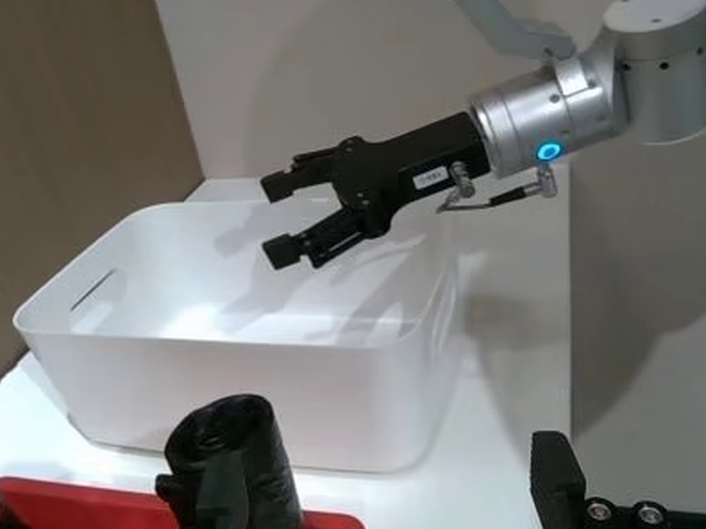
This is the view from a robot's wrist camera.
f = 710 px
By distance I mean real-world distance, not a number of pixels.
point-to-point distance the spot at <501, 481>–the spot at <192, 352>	21.5 centimeters
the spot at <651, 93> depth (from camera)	40.1 centimeters
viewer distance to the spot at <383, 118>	86.1 centimeters
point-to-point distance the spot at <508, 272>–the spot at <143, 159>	45.6 centimeters
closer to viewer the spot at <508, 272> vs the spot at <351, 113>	the spot at <508, 272>
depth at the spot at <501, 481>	46.0 centimeters
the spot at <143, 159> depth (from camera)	84.6 centimeters
